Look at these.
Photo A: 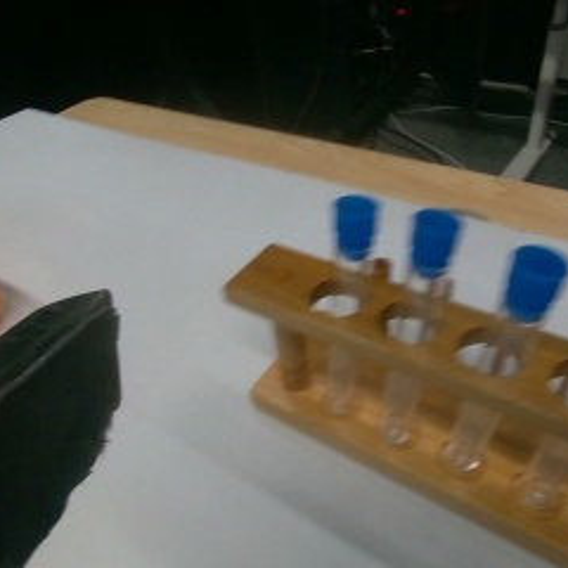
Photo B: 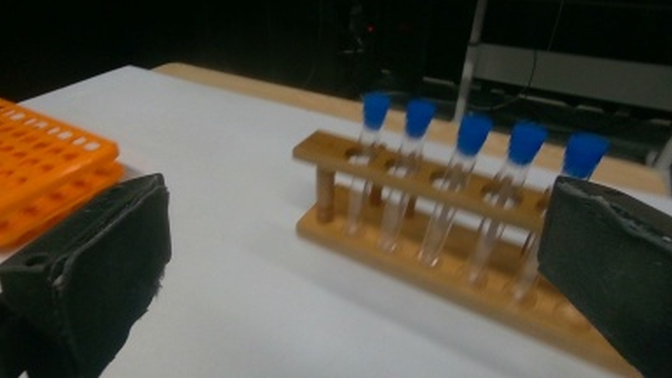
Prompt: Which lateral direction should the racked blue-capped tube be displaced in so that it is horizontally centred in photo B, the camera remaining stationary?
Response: Left

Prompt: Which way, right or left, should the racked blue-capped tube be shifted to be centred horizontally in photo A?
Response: Left

